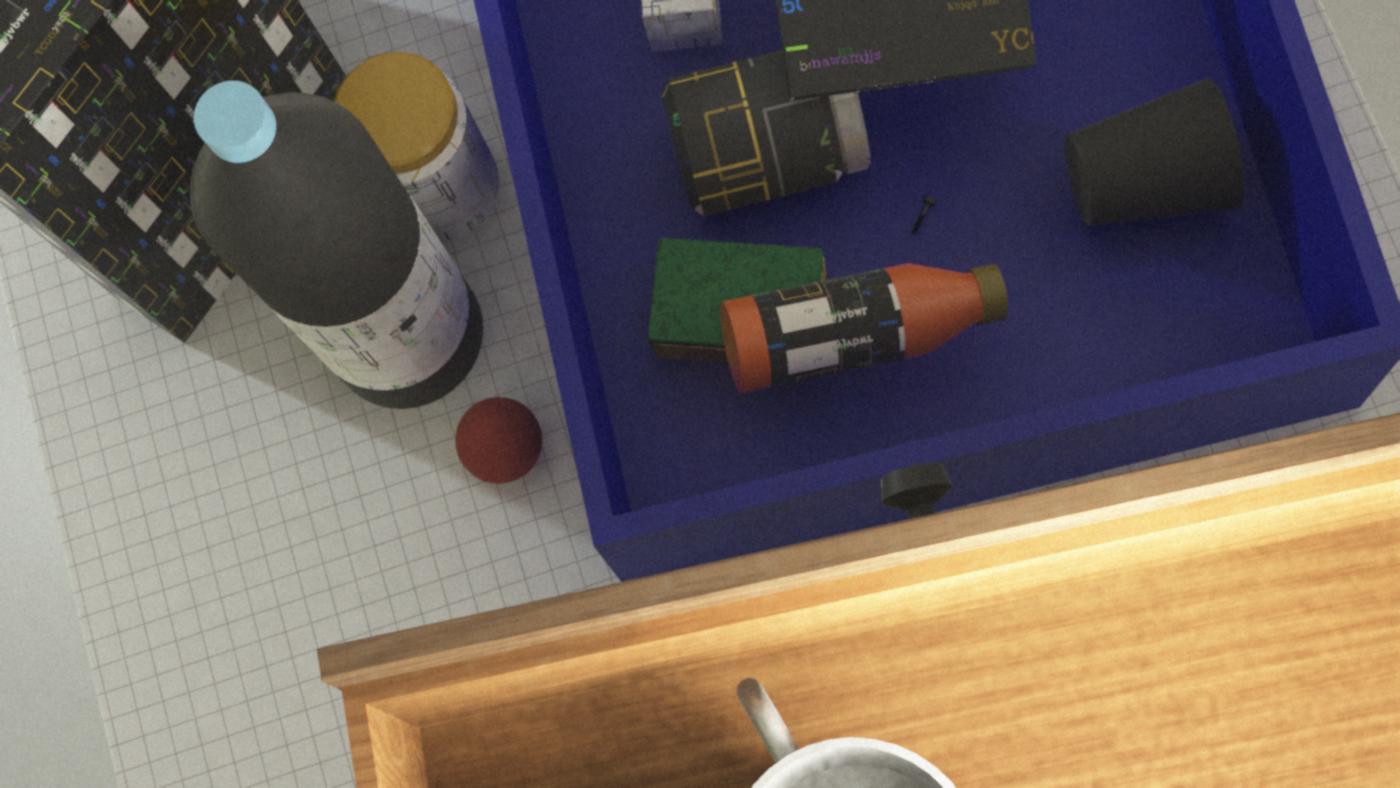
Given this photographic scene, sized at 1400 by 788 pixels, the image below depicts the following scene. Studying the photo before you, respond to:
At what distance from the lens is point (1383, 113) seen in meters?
2.056

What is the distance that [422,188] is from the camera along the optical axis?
1075 millimetres

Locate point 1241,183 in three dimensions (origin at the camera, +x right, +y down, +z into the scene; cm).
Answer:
(28.1, -10.9, 106.1)

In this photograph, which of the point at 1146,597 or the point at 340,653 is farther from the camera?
the point at 1146,597

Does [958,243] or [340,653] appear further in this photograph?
[958,243]

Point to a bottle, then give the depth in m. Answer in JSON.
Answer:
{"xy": [332, 243], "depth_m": 0.905}

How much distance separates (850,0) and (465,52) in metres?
0.248

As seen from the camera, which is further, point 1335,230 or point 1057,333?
point 1057,333

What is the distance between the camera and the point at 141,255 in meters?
1.061

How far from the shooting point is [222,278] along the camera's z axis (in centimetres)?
115.3

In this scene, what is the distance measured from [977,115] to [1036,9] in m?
0.072

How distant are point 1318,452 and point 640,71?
55.8cm

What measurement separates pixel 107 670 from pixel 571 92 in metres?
0.411

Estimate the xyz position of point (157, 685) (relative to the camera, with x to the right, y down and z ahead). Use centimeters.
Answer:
(-29.3, 15.7, 110.6)

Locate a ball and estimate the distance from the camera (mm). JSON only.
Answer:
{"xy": [498, 440], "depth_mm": 1076}

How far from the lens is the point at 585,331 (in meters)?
1.096

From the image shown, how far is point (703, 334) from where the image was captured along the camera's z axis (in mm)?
1087

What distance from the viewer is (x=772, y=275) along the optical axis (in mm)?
1092

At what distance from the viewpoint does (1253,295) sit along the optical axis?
110.1 cm
